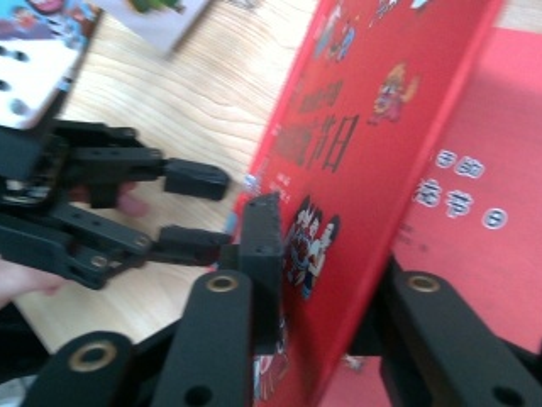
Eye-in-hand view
Question: What's the straight distance from the red endpaper seen at (522, 211) over to pixel (185, 151)? In centimetres, please.
Answer: 20.8

Question: What depth does the camera see the red endpaper seen at (522, 211) at? In centimetres, please.
Answer: 16.8

Question: Not the pixel distance, the real one: how far is pixel (90, 272) from pixel (524, 156)? In centimetres, please.
Answer: 20.6

Question: At what distance from the camera does pixel (185, 151) appear? In centimetres, please.
Answer: 26.8

Question: Pixel (99, 253) is how far from the camera? In centimetres, please.
Answer: 17.3

Question: How far would I have to move to get from pixel (471, 301) to pixel (237, 46) in a straight line? In centimetres, please.
Answer: 21.1

Question: between pixel (65, 158) and pixel (237, 46) which is further from camera
Answer: pixel (237, 46)

